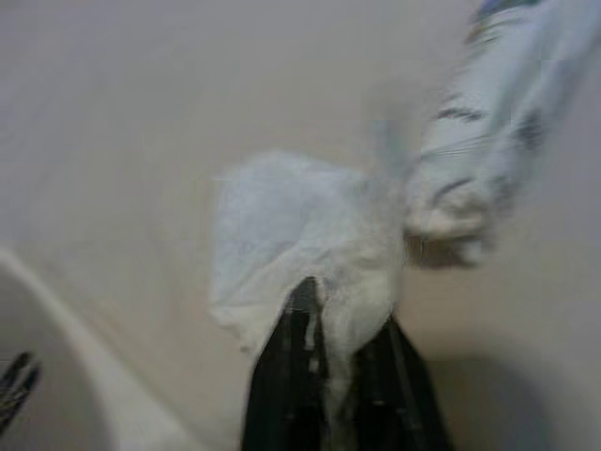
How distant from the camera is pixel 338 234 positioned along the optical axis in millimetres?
109

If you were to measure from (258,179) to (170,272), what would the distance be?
2.08 inches

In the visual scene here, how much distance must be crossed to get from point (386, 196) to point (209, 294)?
0.236 feet

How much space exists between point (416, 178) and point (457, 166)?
1.2cm

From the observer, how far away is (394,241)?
0.100 m

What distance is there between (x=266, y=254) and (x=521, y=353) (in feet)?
0.246

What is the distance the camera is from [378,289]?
0.089 metres

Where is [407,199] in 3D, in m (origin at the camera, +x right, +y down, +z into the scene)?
(0.028, -0.006, 0.101)

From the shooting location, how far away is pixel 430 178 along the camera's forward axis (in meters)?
0.102

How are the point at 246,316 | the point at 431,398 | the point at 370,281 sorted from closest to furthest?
the point at 431,398 → the point at 370,281 → the point at 246,316

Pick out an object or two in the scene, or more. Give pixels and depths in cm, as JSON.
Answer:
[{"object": "crumpled white tissue", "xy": [300, 243], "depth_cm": 11.6}]

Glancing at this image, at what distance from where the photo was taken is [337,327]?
0.084 m

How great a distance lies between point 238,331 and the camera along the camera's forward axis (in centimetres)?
12.9

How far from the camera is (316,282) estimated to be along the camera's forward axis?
100 mm

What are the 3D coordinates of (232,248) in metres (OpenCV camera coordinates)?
(-0.023, 0.008, 0.131)

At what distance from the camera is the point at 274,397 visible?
69mm

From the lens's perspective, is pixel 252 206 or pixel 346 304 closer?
pixel 346 304

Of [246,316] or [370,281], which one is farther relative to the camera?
[246,316]
